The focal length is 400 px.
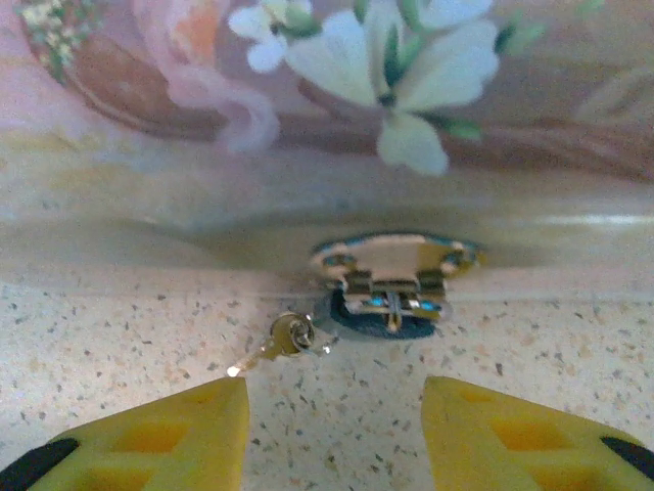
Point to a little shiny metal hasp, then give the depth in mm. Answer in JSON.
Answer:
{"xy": [393, 264], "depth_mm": 59}

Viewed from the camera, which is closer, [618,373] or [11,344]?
[618,373]

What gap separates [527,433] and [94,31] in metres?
0.096

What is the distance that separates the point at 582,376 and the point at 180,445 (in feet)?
0.366

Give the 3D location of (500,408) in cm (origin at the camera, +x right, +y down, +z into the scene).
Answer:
(3.1, 2.9, 7.3)

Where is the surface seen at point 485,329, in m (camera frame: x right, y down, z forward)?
(0.048, 0.025, 0.122)

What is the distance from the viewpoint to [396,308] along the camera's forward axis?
73 mm

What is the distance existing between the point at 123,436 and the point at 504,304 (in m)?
0.106

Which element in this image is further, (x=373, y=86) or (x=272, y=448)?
(x=272, y=448)

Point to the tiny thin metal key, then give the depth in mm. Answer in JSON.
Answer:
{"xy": [278, 343], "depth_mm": 127}

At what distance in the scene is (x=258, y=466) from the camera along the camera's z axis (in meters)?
0.119

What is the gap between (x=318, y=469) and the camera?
117 mm

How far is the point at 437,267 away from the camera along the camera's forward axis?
0.061m

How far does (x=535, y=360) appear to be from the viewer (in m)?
0.118

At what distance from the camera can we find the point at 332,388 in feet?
0.401

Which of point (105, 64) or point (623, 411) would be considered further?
point (623, 411)

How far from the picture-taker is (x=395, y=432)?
0.385ft

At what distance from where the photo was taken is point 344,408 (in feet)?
0.395

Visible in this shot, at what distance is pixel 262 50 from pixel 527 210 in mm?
40
